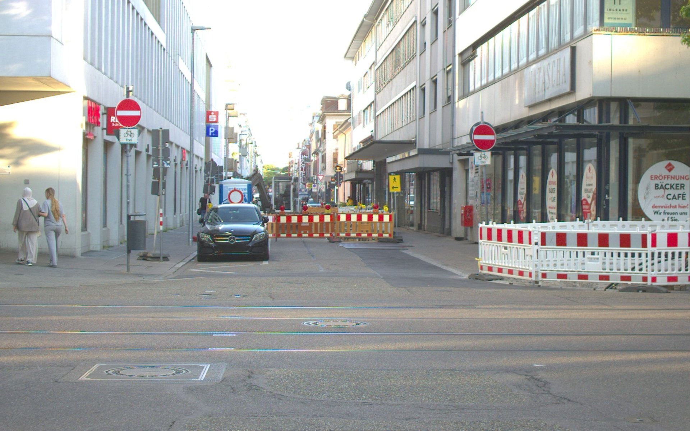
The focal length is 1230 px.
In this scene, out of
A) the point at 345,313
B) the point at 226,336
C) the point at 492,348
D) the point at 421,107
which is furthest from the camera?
the point at 421,107

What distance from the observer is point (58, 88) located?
87.6 ft

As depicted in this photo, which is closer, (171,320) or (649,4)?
(171,320)

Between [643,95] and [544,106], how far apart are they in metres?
5.46

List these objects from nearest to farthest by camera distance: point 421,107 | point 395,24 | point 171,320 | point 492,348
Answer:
point 492,348, point 171,320, point 421,107, point 395,24

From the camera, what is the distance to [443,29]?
2105 inches

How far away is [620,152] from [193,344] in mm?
15577

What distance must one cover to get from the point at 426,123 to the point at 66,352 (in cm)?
4838

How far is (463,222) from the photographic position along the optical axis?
153 feet

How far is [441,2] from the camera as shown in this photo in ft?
175

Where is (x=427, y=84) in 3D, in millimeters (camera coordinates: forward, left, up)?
(58285, -4006, 5940)

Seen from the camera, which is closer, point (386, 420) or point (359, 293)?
point (386, 420)

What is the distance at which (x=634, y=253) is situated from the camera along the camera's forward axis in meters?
21.7

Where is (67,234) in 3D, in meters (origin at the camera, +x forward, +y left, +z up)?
(25.44, 5.70, -0.48)

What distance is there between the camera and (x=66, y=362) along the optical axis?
1164cm

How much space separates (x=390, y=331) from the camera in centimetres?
1463

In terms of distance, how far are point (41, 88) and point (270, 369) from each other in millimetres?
16902

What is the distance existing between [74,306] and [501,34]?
23.7 meters

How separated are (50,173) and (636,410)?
21508 millimetres

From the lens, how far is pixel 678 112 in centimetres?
3044

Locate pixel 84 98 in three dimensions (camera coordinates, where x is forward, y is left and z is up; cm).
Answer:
(2866, 601, 261)

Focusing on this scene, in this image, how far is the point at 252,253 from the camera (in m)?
30.3
